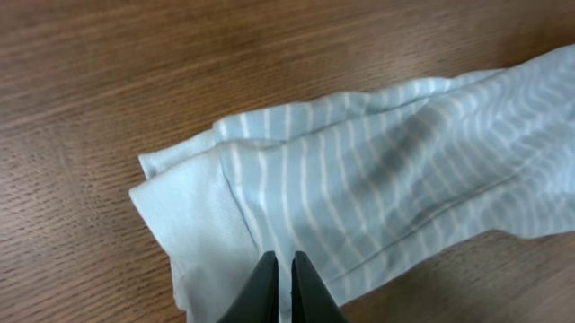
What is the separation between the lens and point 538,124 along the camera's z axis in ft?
0.59

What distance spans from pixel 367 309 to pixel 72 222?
0.14 meters

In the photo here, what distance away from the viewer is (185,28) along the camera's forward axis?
0.12 m

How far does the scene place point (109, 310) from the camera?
0.12m

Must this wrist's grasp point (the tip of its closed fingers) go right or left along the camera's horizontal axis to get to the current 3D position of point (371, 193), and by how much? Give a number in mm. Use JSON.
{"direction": "right", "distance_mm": 43}

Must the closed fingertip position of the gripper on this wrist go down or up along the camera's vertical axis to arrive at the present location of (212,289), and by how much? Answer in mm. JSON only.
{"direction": "down", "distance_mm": 20}

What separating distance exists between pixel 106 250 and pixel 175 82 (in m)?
0.07

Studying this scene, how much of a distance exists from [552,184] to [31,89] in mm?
277

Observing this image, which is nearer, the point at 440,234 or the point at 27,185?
the point at 27,185

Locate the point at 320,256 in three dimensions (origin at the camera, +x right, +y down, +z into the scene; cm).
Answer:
(1.5, 4.5, 13.8)

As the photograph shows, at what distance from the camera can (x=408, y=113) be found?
0.15 meters

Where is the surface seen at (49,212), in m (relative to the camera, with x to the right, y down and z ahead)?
(-0.092, 0.019, 0.111)

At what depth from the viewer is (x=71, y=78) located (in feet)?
0.37

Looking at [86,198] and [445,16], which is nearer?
[86,198]

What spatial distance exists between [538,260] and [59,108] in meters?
0.28

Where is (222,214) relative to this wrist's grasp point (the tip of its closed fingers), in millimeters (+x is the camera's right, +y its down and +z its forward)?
(-27, -11, 28)

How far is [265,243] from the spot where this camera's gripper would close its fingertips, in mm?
35

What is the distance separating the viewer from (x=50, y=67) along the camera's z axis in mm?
111

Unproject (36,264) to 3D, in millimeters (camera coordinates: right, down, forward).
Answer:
(-96, 39, 110)

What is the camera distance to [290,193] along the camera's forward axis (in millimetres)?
133

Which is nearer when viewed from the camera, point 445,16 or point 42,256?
point 42,256

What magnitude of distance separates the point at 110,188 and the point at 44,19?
0.227 ft

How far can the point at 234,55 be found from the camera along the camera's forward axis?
13.2 centimetres

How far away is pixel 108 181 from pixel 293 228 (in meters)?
0.08

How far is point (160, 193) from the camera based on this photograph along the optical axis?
0.12 metres
